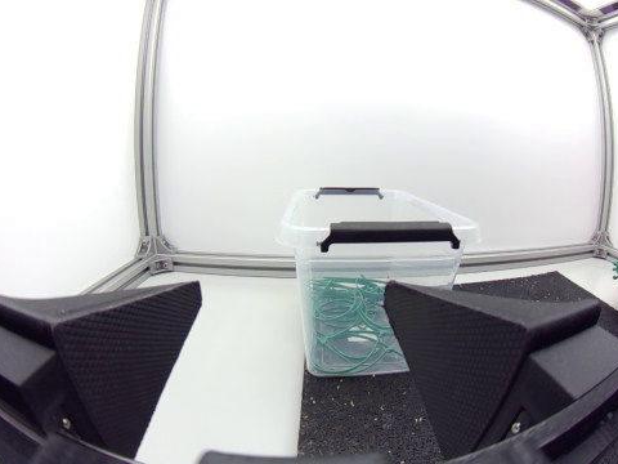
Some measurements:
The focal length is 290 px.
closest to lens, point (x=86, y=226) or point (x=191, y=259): point (x=86, y=226)
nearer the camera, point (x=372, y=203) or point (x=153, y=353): point (x=153, y=353)
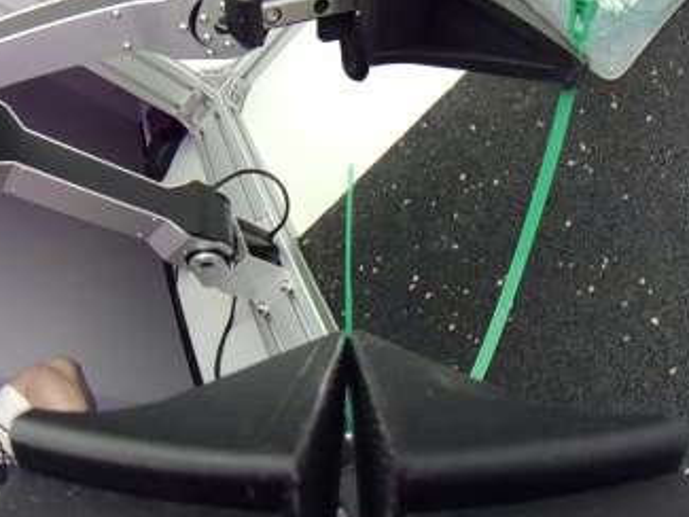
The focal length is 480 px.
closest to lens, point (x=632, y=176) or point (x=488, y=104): point (x=632, y=176)
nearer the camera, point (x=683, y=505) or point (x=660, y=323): point (x=683, y=505)
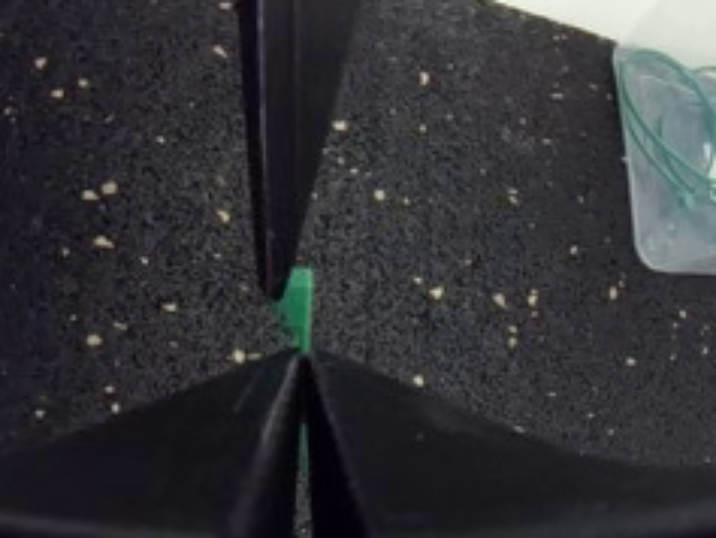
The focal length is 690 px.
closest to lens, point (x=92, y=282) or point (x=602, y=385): point (x=92, y=282)
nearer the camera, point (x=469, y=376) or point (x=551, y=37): point (x=469, y=376)
